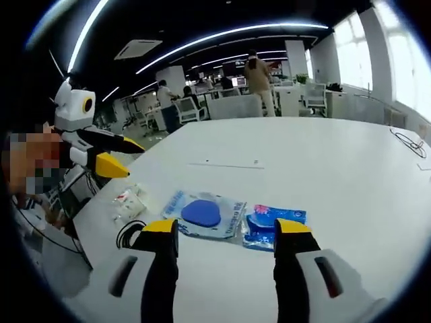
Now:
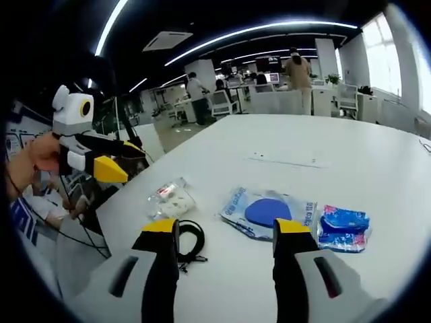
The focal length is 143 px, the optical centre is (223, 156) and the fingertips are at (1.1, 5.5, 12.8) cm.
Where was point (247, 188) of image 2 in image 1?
[186, 191]
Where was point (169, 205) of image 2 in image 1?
[123, 208]
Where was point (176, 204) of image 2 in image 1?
[128, 207]
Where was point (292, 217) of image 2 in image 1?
[221, 216]
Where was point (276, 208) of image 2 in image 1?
[208, 208]
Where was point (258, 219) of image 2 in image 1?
[191, 218]
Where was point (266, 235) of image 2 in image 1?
[196, 233]
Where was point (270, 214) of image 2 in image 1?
[202, 214]
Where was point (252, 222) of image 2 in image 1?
[187, 221]
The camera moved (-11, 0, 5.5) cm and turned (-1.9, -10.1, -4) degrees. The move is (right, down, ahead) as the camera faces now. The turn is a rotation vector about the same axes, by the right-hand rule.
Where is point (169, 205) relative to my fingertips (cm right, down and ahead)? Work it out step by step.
Same point in image 1: (123, 208)
Lens distortion: too large to triangulate
Depth ≈ 32.6 cm
Right of the camera ≈ -13.6 cm
Down from the camera ≈ 12.4 cm
From the fingertips = (right, down, depth) − fingertips = (-13.6, 12.4, 32.6) − (1.1, 5.5, 12.8) = (-14.7, 6.9, 19.8) cm
Between the fingers? no
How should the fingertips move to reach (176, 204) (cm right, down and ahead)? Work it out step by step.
Same point in image 1: (128, 207)
Lens distortion: too large to triangulate
Depth ≈ 32.9 cm
Right of the camera ≈ -11.6 cm
Down from the camera ≈ 12.1 cm
From the fingertips = (right, down, depth) − fingertips = (-11.6, 12.1, 32.9) − (1.1, 5.5, 12.8) = (-12.7, 6.6, 20.1) cm
Between the fingers? no
